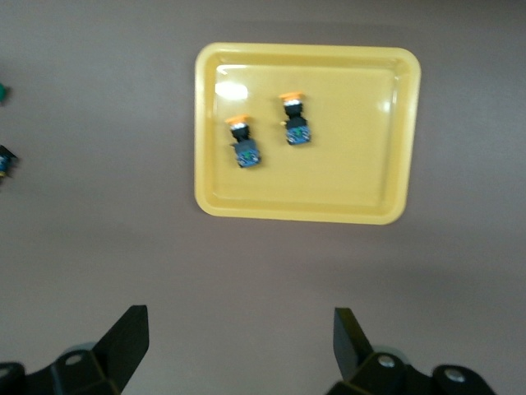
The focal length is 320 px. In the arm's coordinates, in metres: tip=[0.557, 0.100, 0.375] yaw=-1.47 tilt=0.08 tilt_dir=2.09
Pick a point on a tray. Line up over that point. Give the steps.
Tray: pixel (353, 164)
Going straight down, the gripper lands at: (272, 201)
Error right in the image ~ 0.134 m
Error up in the image ~ 0.061 m
Image right, in the arm's axes = (cos(yaw), sin(yaw)) = (cos(-1.47), sin(-1.47)) = (0.101, -0.995)
Image up, in the arm's axes = (-sin(yaw), cos(yaw)) = (0.995, 0.101)
Move = error right * image right + error up * image up = 0.134 * (0.101, -0.995) + 0.061 * (0.995, 0.101) = (0.074, -0.127) m
New position = tip + move = (0.557, 0.100) + (0.074, -0.127) = (0.631, -0.027) m
Distance to move = sqrt(0.074**2 + (-0.127)**2) = 0.147 m
Lined up to begin with (within 0.02 m)? 0.147 >= 0.02, so no
